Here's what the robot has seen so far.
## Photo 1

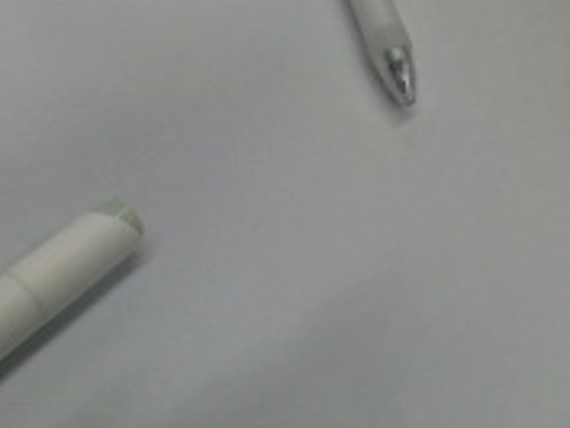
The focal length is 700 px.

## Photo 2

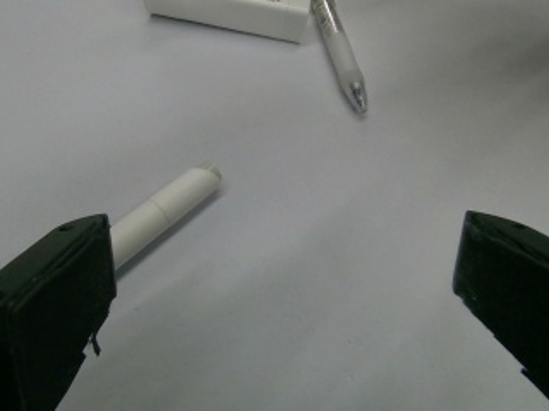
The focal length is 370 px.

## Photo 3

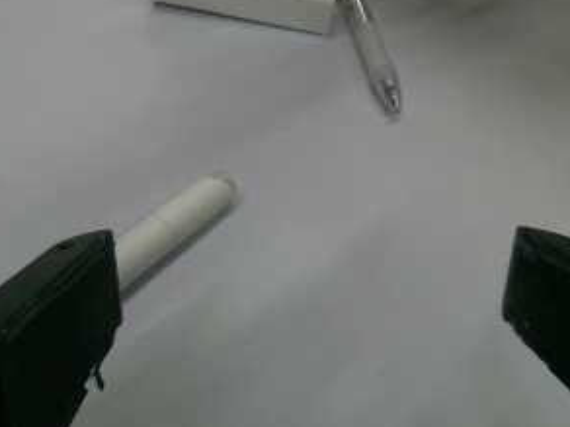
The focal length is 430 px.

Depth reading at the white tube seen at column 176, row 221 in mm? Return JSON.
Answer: {"result_mm": 131}
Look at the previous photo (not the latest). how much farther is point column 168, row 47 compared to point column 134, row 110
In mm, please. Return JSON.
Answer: {"result_mm": 28}
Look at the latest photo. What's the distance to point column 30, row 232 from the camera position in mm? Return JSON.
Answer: {"result_mm": 133}
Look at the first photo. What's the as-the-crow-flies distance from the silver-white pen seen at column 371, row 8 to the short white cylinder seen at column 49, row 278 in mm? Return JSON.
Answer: {"result_mm": 124}
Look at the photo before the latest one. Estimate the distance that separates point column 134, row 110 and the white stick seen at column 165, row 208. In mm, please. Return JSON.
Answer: {"result_mm": 63}
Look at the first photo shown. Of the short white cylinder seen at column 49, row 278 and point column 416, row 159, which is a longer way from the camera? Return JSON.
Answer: {"result": "point column 416, row 159"}
